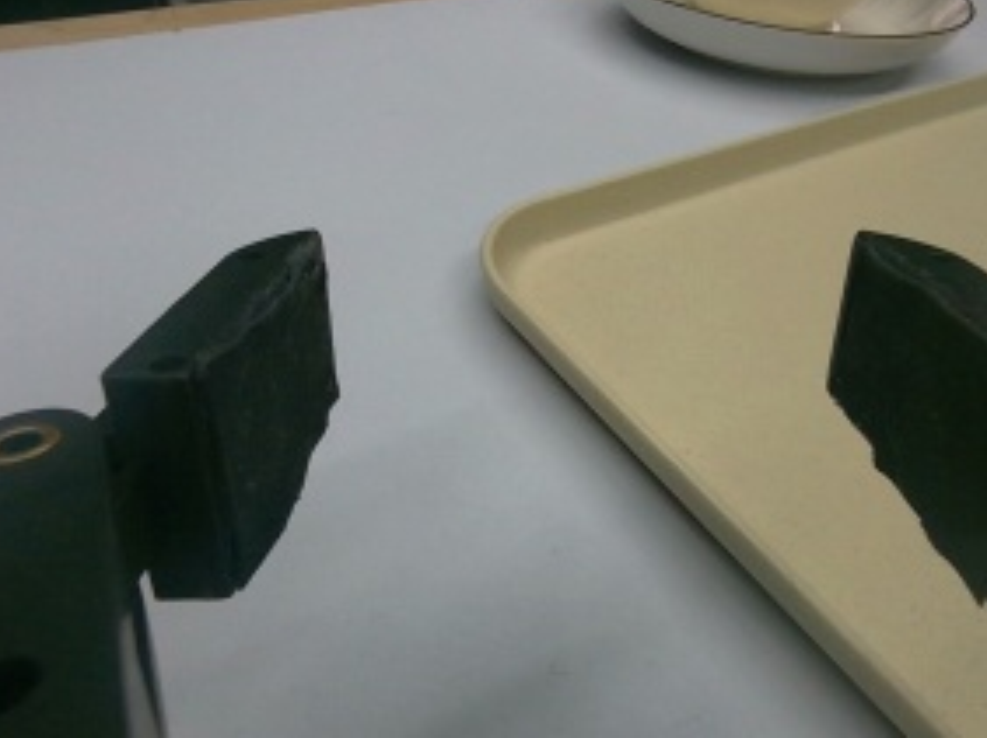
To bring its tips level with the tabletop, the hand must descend six centimetres.
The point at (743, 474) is zero centimetres above the tabletop.
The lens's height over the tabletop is thirteen centimetres.
